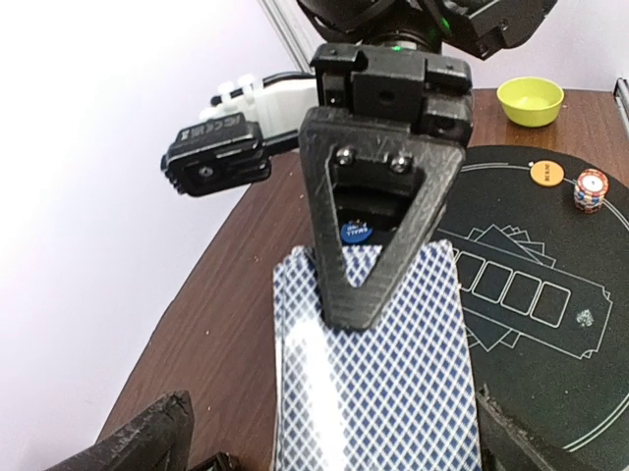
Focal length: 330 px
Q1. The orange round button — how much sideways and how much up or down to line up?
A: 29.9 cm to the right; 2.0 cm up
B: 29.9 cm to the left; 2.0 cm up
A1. A: 29.9 cm to the right; 2.0 cm up

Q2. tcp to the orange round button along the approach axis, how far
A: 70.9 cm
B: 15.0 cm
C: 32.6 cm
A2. C: 32.6 cm

